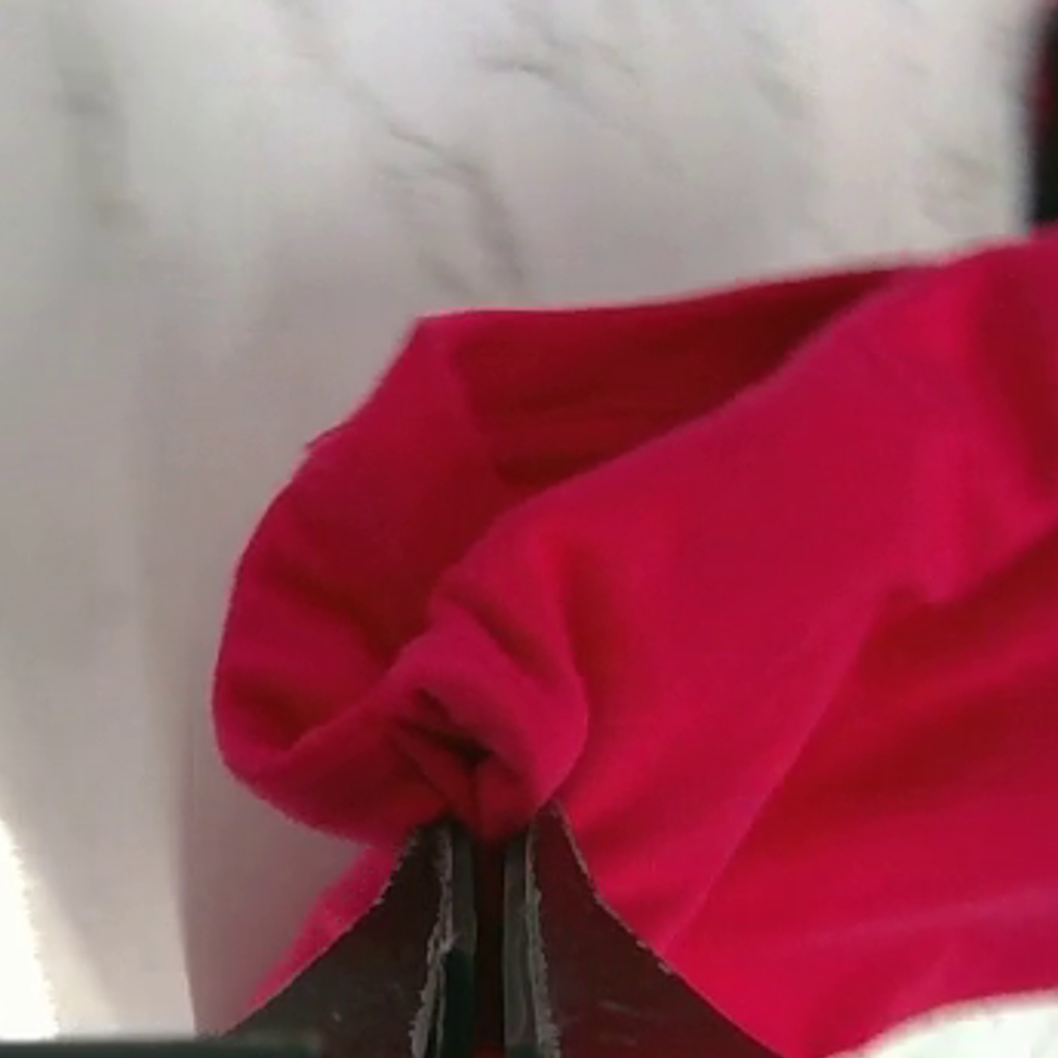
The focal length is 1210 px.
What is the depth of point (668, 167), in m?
0.269
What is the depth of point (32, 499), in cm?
18.8
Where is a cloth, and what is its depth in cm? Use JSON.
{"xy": [976, 628], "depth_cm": 15.6}
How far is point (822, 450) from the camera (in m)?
0.142
